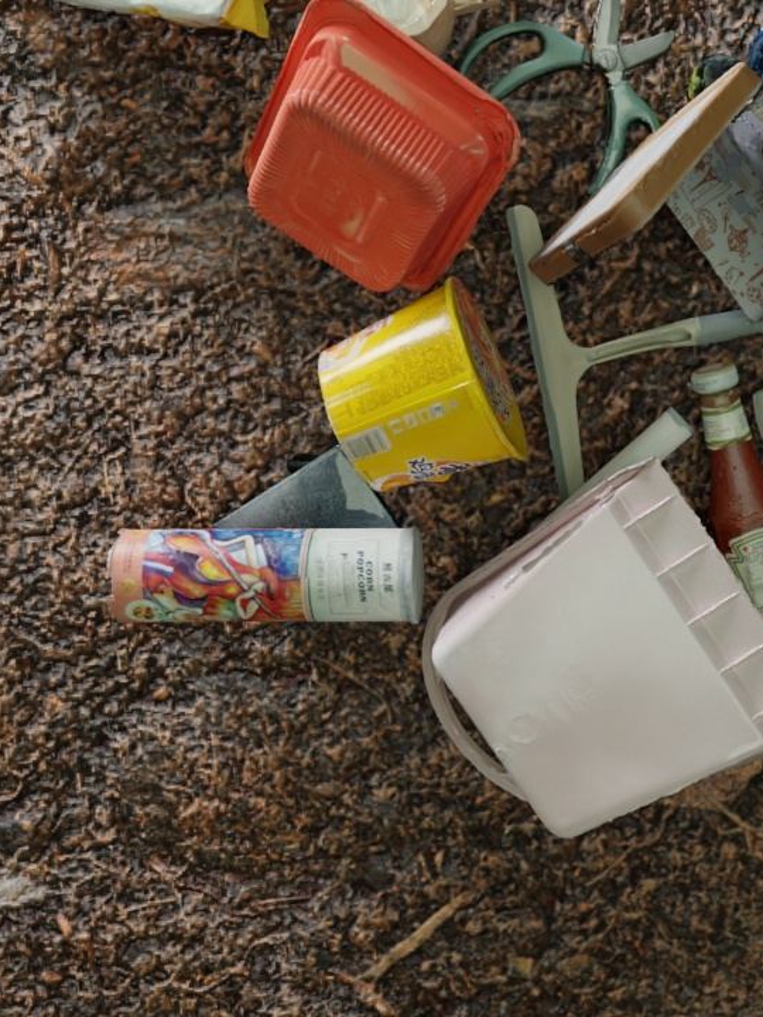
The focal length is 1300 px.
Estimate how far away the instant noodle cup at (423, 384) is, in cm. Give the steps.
Opposite edges: (448, 277), (521, 460)
Real size across the view ≈ 13.9 cm
Size in the image = √((521 - 448)² + (460 - 277)²) = 197 px
Depth = focal length · real size / size in the image = 1300 · 13.9 / 197 = 91.7 cm
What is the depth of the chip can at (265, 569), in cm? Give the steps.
Opposite edges: (109, 573), (423, 573)
Real size across the view ≈ 22.6 cm
Size in the image = 423 - 109 = 314 px
Depth = focal length · real size / size in the image = 1300 · 22.6 / 314 = 93.6 cm
